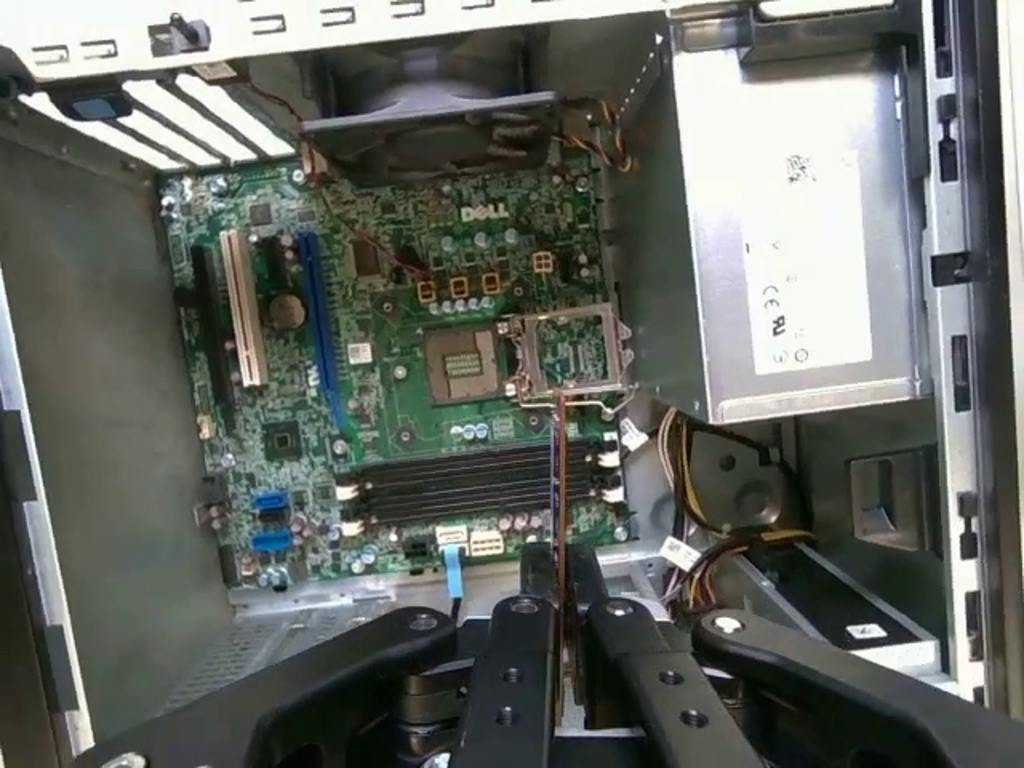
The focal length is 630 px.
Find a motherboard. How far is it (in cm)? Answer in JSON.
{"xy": [389, 336], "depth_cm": 36.5}
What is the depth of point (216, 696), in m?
0.086
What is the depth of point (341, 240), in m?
0.359
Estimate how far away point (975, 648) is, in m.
0.227
